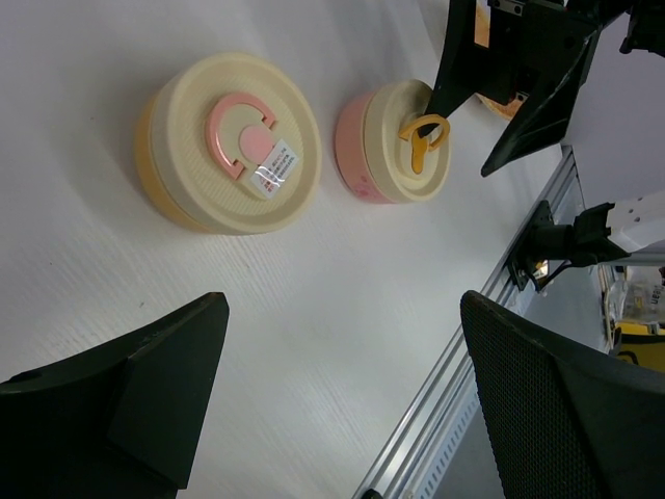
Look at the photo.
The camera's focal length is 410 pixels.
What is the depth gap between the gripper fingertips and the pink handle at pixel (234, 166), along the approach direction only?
Looks like 12.1 cm.
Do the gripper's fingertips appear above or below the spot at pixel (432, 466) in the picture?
In the picture, the gripper's fingertips are above the spot at pixel (432, 466).
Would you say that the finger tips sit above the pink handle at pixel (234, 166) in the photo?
No.
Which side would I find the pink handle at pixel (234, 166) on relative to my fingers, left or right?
Confirmed: left.
